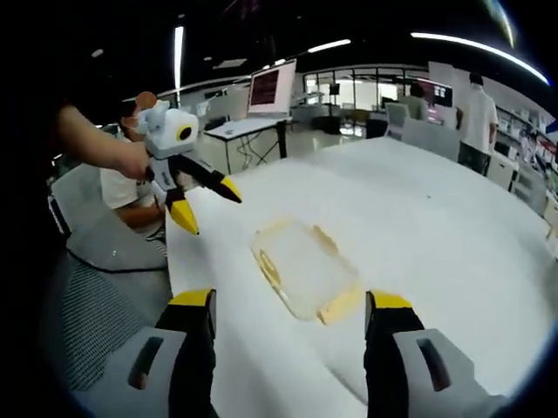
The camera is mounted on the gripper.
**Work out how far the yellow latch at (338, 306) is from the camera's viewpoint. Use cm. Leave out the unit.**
20.2

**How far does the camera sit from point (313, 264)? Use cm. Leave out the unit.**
26.7

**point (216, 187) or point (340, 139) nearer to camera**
point (216, 187)

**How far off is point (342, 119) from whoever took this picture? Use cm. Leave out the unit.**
457.1

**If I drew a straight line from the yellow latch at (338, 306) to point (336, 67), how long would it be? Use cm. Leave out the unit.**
602.9

